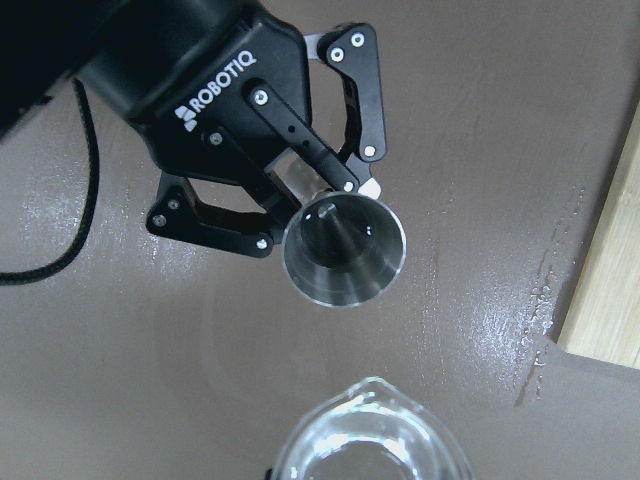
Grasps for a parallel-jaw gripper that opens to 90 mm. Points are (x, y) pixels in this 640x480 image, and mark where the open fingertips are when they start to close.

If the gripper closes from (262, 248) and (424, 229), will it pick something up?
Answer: Yes

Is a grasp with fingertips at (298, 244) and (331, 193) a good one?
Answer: No

